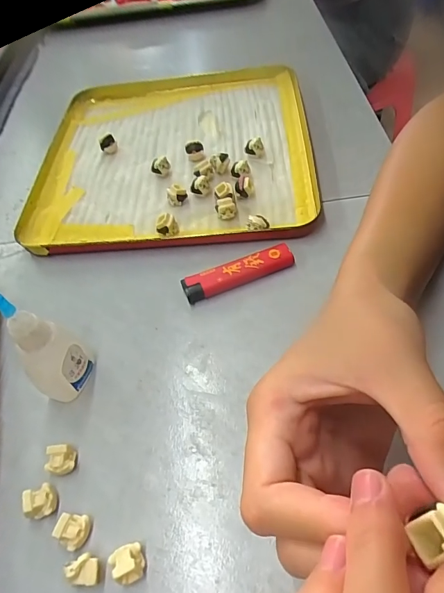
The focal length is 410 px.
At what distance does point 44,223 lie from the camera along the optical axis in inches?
13.16

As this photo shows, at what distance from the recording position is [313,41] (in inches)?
16.51

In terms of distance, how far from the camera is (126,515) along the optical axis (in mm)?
205

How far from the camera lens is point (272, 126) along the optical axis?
379mm

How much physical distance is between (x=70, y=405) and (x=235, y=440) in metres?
0.102

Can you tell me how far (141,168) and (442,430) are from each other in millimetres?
327

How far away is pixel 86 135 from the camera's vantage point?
406mm

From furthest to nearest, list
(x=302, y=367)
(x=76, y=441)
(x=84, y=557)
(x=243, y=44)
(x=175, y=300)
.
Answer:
1. (x=243, y=44)
2. (x=175, y=300)
3. (x=76, y=441)
4. (x=84, y=557)
5. (x=302, y=367)

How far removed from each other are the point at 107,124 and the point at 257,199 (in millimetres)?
196

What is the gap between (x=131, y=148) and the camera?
387 millimetres

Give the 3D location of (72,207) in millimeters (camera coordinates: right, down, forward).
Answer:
(-125, -74, 341)

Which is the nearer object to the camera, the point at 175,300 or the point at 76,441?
the point at 76,441

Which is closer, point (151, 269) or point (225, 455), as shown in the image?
point (225, 455)

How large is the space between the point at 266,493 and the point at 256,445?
1.7cm

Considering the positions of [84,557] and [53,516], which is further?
[53,516]

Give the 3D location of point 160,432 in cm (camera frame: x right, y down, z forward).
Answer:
(-3.5, 7.7, 23.0)

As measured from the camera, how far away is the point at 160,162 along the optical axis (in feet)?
1.152

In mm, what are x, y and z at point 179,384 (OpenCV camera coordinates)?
(-26, 53, 247)

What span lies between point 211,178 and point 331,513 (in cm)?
28.7

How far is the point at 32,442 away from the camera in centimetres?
23.3

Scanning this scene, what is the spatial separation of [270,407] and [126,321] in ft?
0.503

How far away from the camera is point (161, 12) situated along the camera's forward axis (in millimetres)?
553

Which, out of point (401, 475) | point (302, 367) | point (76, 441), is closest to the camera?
point (401, 475)
